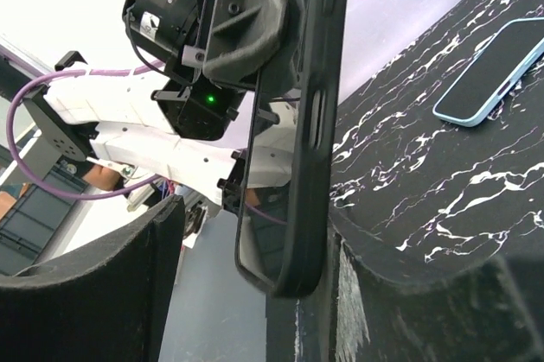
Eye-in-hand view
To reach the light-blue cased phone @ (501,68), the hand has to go right.
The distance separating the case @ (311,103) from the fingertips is 5.7 centimetres.
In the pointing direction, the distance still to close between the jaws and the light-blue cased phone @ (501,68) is 26.5 centimetres.
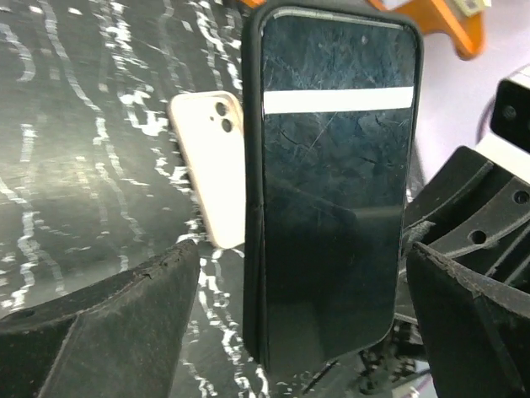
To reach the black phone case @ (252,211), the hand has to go left.
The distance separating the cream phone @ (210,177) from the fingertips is 22.9 centimetres.
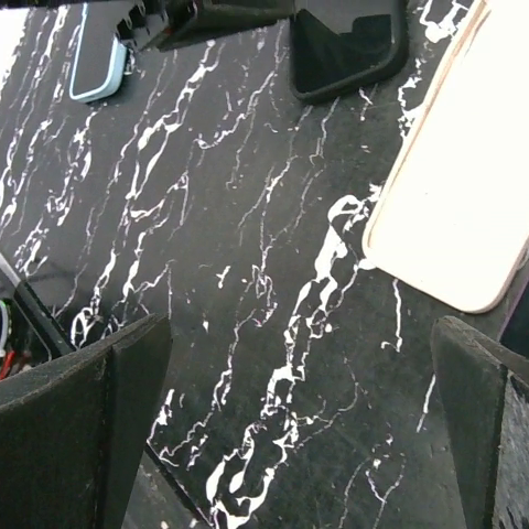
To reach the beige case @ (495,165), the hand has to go right.
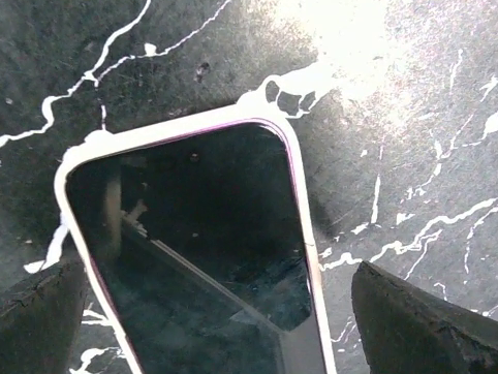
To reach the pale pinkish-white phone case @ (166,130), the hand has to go left.
